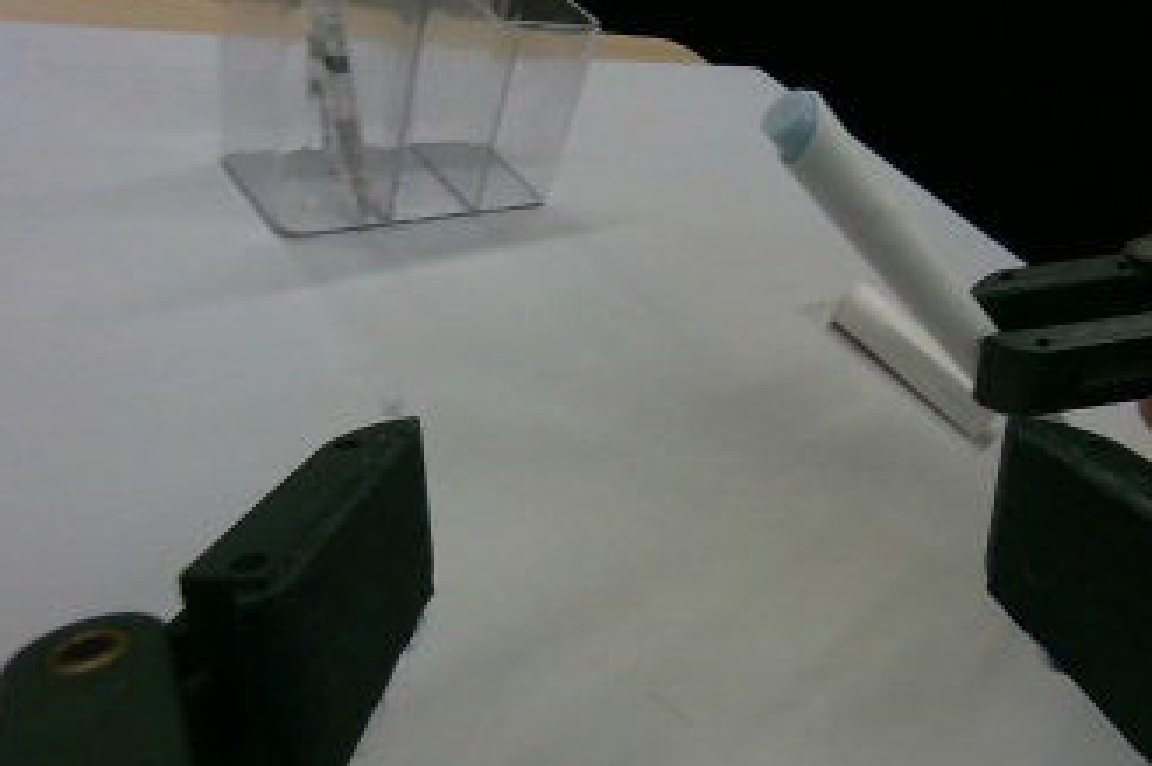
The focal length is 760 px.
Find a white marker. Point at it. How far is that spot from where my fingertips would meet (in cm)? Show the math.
Where the fingertips would meet: at (719, 449), depth ≈ 11.2 cm
White marker: at (828, 162), depth ≈ 14.3 cm
Forward = object depth − fingertip depth = 14.3 − 11.2 = 3.1 cm
Right of the fingertips ≈ 2.3 cm
Down from the fingertips ≈ -5.2 cm
Total distance = √(forward² + right² + down²) = √(3.1² + 2.3² + (-5.2)²) = 6.5 cm
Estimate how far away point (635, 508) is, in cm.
24.5
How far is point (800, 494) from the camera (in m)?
0.279
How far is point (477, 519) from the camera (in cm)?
22.0
